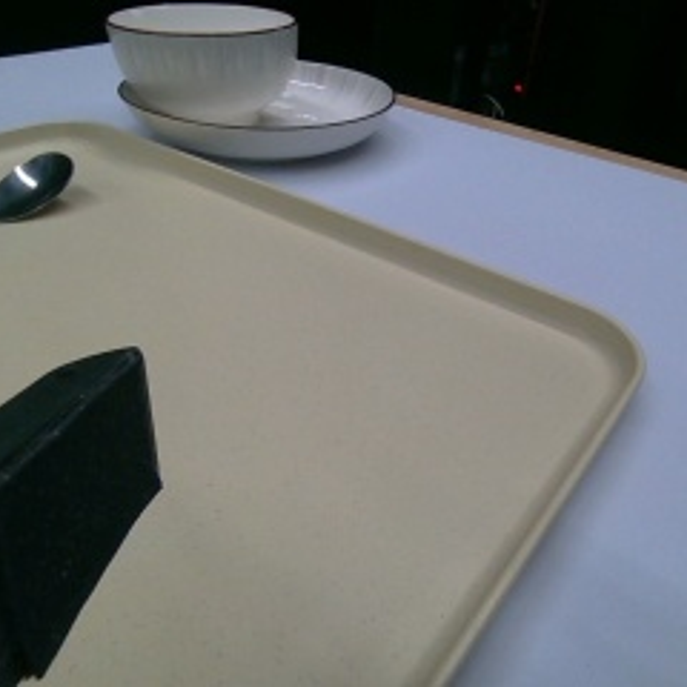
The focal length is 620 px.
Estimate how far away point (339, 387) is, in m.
0.215
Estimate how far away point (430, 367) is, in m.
0.226
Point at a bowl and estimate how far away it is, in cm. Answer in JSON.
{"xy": [204, 55], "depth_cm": 34.4}
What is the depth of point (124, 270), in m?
0.266
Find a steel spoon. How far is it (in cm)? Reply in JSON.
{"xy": [27, 190], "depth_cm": 29.5}
